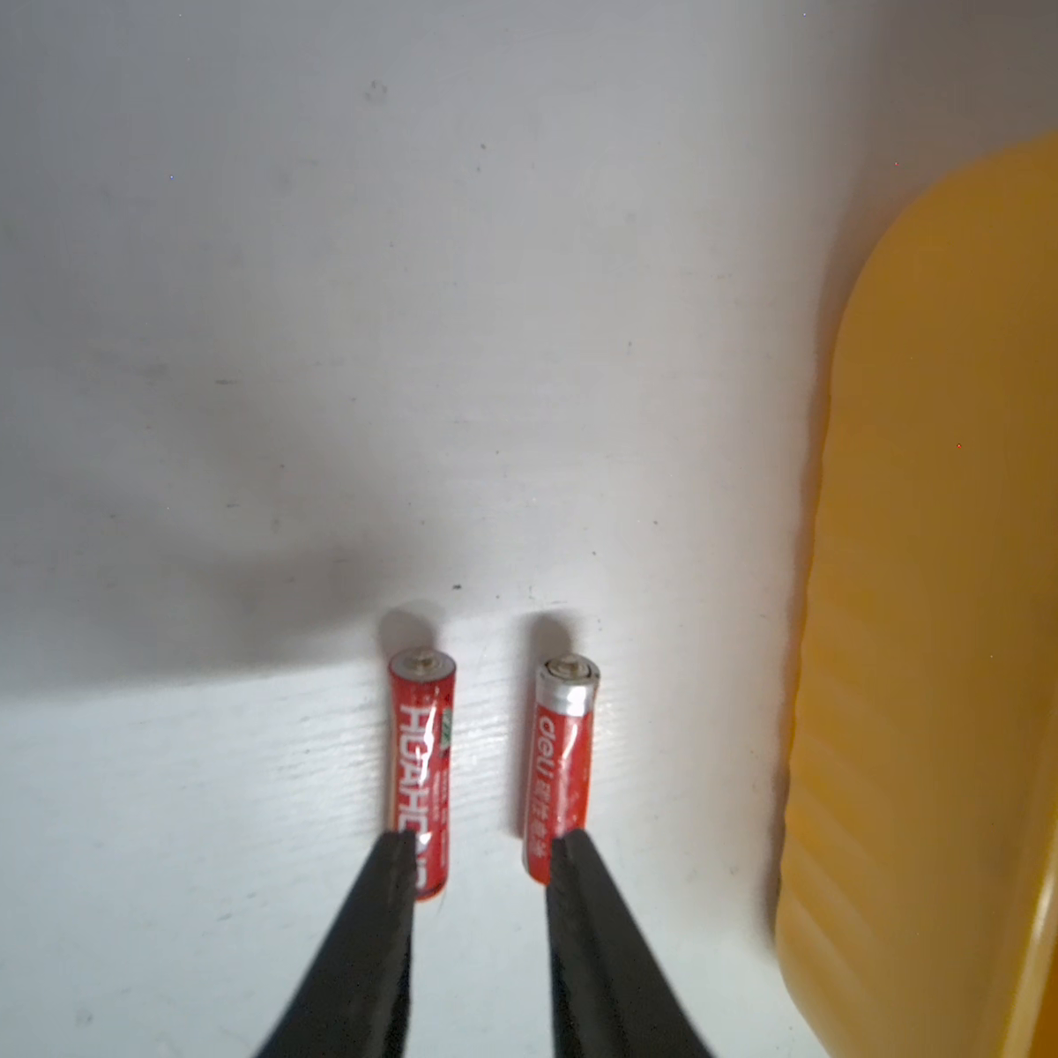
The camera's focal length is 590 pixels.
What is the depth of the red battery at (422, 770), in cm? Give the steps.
True size ≈ 4.8 cm
Edges: (422, 648), (422, 899)
Size in pixels = 899 − 648 = 251 px
Depth = focal length × true size ÷ size in pixels = 590 × 4.8 ÷ 251 = 11.3 cm
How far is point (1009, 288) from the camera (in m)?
0.093
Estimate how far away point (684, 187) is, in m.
0.114
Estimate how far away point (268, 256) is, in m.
0.097
